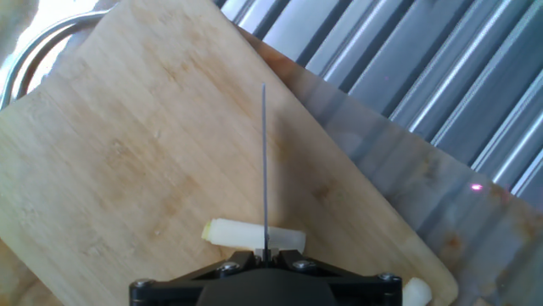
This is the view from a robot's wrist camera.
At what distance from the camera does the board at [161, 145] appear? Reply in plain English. In this image, the depth of the board at [161, 145] is roughly 285 mm.
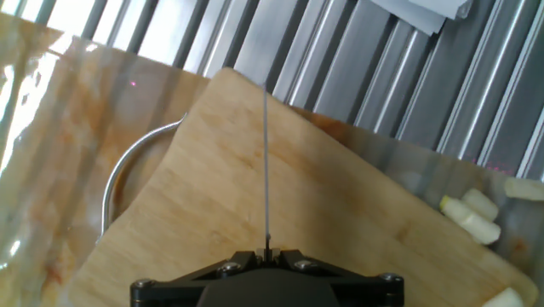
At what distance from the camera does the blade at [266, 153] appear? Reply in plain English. In this image, the depth of the blade at [266, 153] is roughly 320 mm.
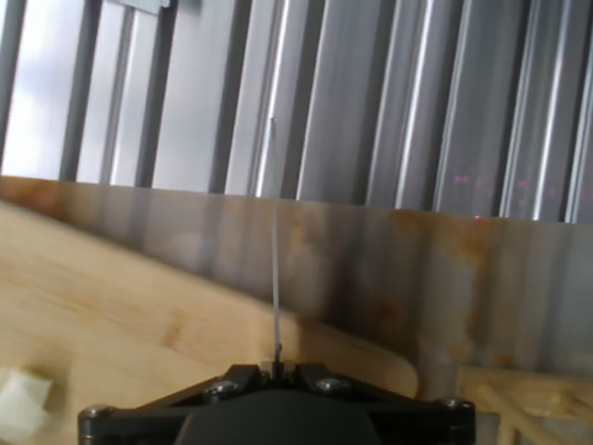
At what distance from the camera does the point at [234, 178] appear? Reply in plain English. In this image, the depth of the point at [234, 178] is roughly 310 mm.
